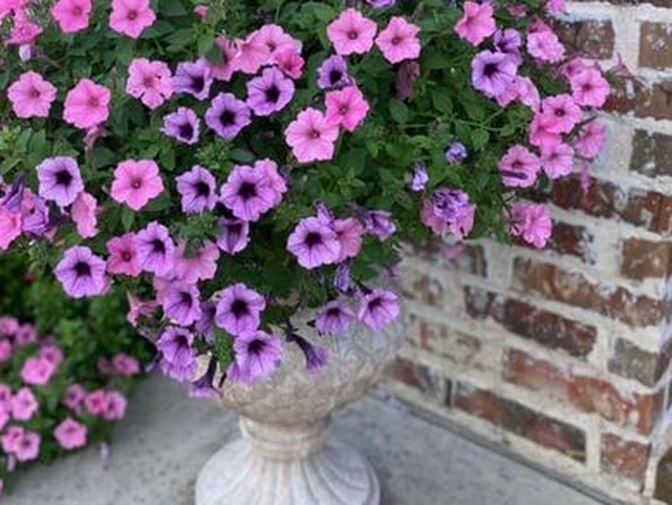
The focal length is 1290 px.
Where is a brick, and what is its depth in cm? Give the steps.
Pixel: (581, 391)
Edges: (503, 362), (653, 417)
Apparent size = sqrt((653 - 503)^2 + (417 - 362)^2) = 160 px
Physical size: about 18.5 cm
Depth = focal length * physical size / apparent size = 1290 * 18.5 / 160 = 149.2 cm
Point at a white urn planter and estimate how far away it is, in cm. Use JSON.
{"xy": [296, 464], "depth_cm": 142.5}
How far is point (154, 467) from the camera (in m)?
1.57
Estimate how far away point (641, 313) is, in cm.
142.6
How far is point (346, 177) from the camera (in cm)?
117.8
